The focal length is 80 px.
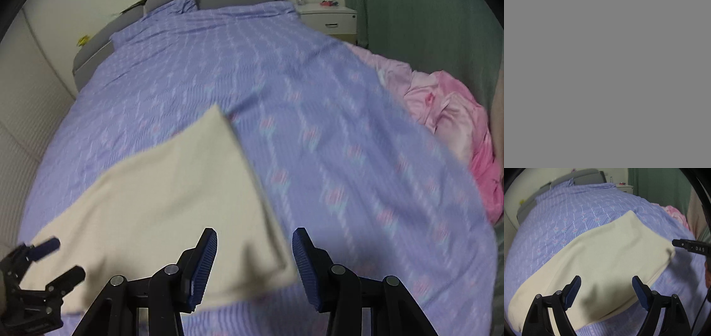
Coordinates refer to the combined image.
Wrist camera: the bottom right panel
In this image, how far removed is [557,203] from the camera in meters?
0.633

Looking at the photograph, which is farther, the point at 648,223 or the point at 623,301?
the point at 648,223

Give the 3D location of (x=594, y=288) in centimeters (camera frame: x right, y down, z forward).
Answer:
(-3.0, 8.3, 18.5)

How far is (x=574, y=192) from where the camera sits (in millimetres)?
686

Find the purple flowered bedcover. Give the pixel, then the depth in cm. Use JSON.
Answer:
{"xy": [581, 213], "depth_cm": 38.0}

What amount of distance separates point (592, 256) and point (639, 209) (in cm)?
33.4

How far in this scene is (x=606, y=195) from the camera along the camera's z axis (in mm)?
550

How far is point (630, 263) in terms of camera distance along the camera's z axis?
0.210 meters

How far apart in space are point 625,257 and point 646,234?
0.130m

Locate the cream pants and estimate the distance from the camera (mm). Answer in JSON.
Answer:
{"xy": [601, 258], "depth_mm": 225}

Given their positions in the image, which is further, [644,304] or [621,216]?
[621,216]

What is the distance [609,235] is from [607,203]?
30.2 centimetres

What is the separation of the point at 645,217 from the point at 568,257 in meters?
0.360

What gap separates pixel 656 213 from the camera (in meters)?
0.325

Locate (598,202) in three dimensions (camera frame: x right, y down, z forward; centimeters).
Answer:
(-5.5, -35.8, 44.9)

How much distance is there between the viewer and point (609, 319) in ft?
0.472

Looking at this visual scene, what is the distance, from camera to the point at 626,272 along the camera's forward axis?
199 mm

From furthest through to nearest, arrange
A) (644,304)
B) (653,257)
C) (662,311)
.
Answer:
(653,257)
(662,311)
(644,304)

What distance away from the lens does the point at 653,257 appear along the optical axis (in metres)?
0.211
